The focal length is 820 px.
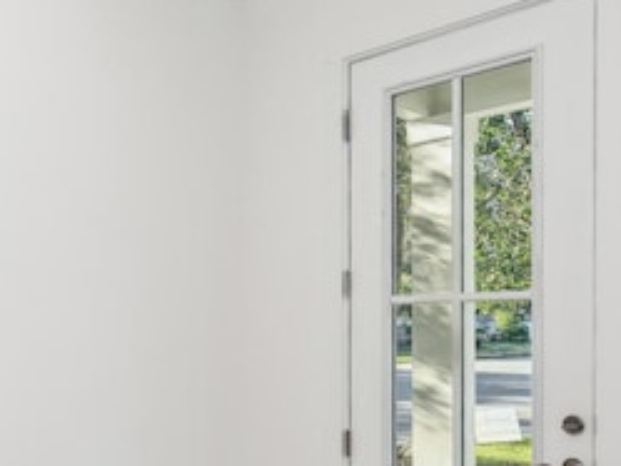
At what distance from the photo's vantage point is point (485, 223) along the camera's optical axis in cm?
287

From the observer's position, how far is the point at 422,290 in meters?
2.99

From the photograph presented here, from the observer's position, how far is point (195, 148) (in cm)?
335

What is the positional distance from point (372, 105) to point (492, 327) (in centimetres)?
92

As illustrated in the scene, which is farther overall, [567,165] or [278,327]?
[278,327]

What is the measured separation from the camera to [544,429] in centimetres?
269

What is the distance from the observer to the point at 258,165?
3503mm

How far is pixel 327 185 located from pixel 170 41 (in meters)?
0.84

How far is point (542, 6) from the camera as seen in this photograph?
9.23 ft

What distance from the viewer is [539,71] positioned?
2794 millimetres

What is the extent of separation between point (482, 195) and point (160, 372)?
1.31 m

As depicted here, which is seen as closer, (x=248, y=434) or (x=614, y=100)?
(x=614, y=100)

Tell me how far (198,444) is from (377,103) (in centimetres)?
147

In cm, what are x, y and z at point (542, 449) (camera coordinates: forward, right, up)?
(269, 70, -68)

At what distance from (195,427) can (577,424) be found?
4.58ft

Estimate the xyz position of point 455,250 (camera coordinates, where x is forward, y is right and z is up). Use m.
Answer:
(2.91, 0.46, -0.07)

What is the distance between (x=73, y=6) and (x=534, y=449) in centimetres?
214

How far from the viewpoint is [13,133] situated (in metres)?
2.67

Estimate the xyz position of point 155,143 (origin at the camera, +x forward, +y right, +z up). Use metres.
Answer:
(3.18, -0.60, 0.35)

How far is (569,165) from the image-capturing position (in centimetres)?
270
